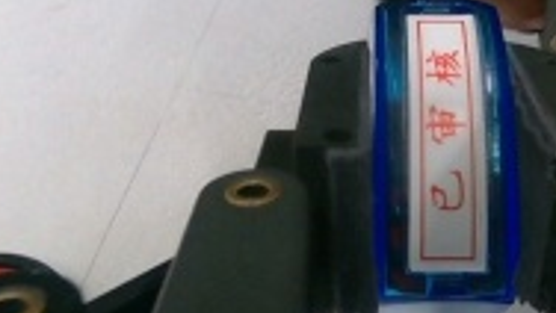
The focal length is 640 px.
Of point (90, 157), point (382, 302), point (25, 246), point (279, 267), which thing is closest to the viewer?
point (279, 267)

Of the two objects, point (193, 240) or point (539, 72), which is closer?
point (193, 240)

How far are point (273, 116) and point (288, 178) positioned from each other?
0.252 metres

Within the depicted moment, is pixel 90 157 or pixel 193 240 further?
pixel 90 157

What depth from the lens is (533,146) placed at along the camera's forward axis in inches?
3.56

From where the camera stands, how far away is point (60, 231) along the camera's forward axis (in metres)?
0.289

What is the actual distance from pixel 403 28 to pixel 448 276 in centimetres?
4.2

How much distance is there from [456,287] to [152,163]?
0.769 feet

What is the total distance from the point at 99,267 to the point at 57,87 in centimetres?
11.3

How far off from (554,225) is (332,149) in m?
0.032

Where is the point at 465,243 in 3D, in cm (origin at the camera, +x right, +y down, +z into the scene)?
(2.9, 1.3, 9.6)

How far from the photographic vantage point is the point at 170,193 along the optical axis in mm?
303

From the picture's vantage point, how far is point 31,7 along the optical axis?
391 millimetres

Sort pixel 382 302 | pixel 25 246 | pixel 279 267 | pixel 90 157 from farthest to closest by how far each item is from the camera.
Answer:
pixel 90 157
pixel 25 246
pixel 382 302
pixel 279 267

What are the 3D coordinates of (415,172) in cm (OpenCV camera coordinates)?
(2.2, 0.3, 9.8)

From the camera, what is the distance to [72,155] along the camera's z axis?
1.043 ft

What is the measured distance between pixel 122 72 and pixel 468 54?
0.913ft

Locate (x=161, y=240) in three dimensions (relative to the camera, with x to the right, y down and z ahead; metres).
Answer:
(-0.048, 0.036, 0.286)

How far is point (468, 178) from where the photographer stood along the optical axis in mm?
96

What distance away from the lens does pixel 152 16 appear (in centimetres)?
38.8

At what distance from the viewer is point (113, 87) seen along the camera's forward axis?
1.142 feet

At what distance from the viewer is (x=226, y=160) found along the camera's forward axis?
31.5 centimetres

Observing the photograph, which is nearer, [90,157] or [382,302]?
[382,302]
